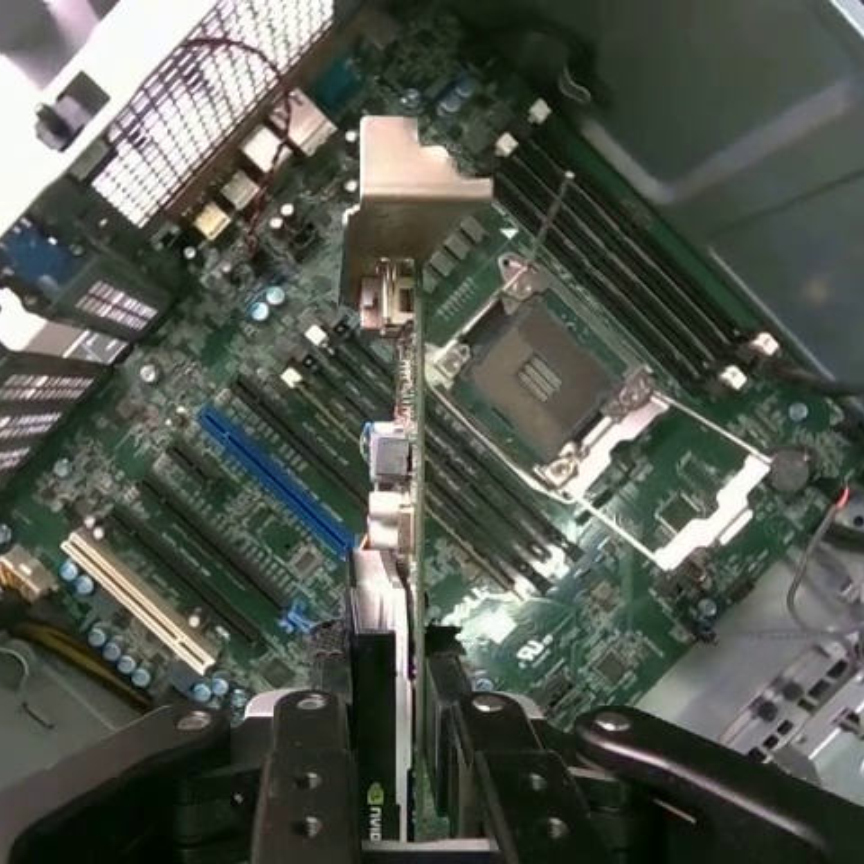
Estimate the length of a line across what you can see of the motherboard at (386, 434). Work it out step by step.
Real size ≈ 30.2 cm
Edge pixels: (161, 232), (658, 678)
Apparent size = √((658 − 161)² + (678 − 232)²) = 668 px
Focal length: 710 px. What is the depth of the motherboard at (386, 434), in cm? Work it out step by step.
Distance from the camera = focal length × real size / apparent size = 710 × 30.2 / 668 = 32.1 cm
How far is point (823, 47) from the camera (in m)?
0.19
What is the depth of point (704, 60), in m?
0.23
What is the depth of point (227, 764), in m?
0.10
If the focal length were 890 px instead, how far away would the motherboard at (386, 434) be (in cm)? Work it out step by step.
Distance from the camera = focal length × real size / apparent size = 890 × 30.2 / 668 = 40.2 cm
